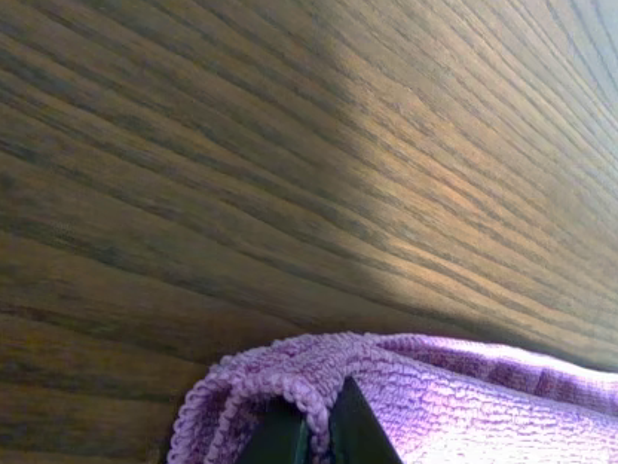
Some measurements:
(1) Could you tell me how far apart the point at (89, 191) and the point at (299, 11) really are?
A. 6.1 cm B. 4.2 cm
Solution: A.
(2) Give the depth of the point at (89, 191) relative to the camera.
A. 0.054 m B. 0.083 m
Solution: B.
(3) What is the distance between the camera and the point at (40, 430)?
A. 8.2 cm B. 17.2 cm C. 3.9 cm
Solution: A.
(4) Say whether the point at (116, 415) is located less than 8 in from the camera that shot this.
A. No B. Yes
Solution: B.
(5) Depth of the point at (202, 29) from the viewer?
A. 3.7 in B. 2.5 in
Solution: A.
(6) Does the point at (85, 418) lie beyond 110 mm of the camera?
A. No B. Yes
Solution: A.
